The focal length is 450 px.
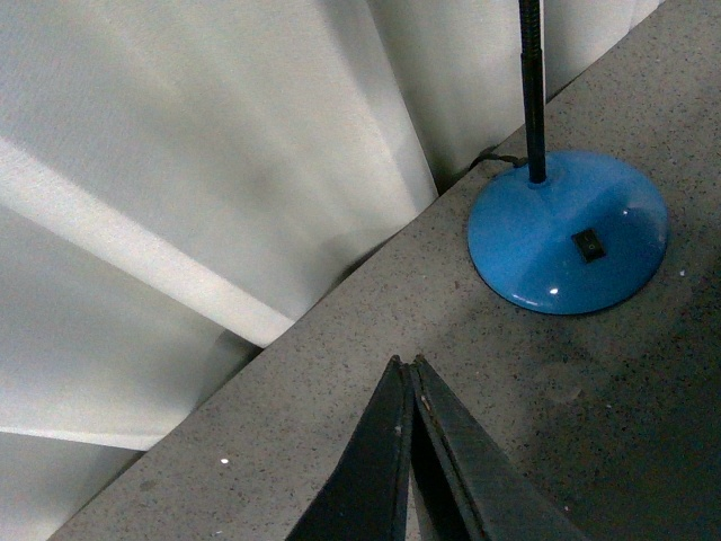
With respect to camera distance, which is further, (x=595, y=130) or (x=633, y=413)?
(x=595, y=130)

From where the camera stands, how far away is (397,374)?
3.52 inches

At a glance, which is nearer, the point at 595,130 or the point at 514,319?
the point at 514,319

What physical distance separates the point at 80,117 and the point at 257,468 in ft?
0.894

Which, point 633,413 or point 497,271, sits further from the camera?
point 497,271

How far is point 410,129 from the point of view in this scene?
340mm

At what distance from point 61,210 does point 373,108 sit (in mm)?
188

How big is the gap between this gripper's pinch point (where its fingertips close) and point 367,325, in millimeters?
273

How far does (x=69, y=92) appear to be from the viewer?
7.83 inches

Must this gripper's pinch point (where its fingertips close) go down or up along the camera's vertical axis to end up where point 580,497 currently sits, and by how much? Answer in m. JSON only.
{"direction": "down", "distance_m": 0.110}

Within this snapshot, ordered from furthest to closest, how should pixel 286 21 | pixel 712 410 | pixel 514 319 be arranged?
pixel 514 319 > pixel 712 410 > pixel 286 21

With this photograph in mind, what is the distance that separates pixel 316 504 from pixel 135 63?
0.784 ft

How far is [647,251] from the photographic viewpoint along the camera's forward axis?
0.306 meters

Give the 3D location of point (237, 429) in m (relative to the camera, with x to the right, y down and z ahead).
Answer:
(-0.103, 0.128, 0.375)

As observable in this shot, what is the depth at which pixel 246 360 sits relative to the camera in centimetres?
41.8

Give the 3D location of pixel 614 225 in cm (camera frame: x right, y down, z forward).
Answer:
(17.9, -3.6, 31.4)

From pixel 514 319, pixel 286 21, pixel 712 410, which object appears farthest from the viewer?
pixel 514 319

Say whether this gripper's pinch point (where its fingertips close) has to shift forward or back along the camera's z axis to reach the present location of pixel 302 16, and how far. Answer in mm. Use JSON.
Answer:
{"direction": "forward", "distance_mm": 129}

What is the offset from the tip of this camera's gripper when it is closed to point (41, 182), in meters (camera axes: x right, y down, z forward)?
(-0.151, -0.064, 0.097)

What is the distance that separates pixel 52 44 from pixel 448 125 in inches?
11.52

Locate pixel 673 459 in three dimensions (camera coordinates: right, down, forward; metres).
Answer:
(0.181, 0.105, 0.257)

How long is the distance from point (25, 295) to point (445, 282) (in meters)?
0.285

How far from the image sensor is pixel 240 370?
1.382ft

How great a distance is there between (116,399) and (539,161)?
360 millimetres

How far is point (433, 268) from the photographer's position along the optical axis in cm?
37.5

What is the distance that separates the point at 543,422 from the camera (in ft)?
0.960

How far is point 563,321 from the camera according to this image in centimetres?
31.7
